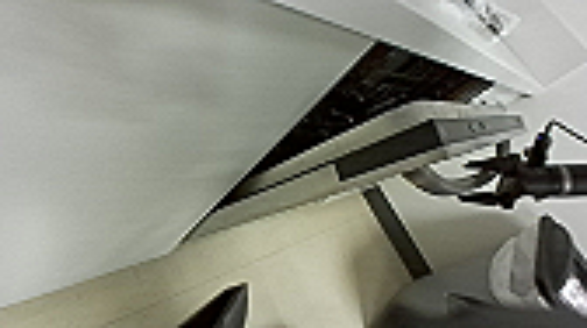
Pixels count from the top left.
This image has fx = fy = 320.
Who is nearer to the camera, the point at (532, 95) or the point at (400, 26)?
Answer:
The point at (400, 26).
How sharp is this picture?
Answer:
The picture is rather blurry and low in detail.
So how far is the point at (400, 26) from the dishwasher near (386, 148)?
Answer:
Around 4.9 inches.
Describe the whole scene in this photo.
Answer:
A large pale grey surface fills the left side, next to a dark gap above a partly open panel with a black section. A black gripper reaches in from the right near a curved grey handle. A beige floor and some dark objects are visible along the bottom.
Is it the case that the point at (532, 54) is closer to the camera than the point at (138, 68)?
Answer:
Nope.
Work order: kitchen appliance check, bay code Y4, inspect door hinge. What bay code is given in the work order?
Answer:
The bay code is Y4.
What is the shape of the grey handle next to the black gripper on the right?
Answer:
Curved, like a bow
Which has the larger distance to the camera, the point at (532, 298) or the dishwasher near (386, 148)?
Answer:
The point at (532, 298).
